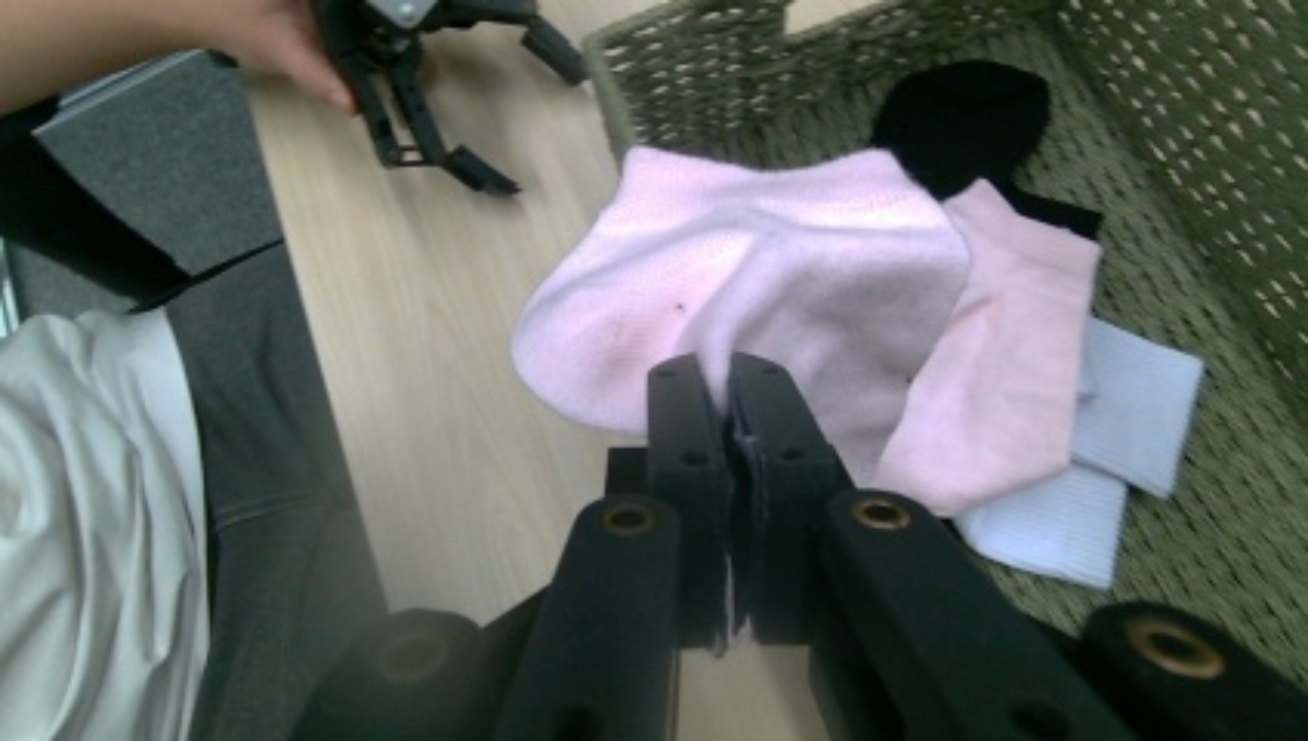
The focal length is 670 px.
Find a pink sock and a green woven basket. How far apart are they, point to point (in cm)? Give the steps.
Pink sock: at (982, 433), depth ~ 28.9 cm
Green woven basket: at (1173, 149), depth ~ 32.2 cm
Offset in the image plane ~ 17.4 cm
Depth offset = 32.2 - 28.9 = 3.3 cm
Total distance = sqrt(offset in the image plane**2 + depth offset**2) = sqrt(17.4**2 + 3.3**2) = 17.7 cm
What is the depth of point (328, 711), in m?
0.050
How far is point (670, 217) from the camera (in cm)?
15.7
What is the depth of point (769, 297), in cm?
12.8
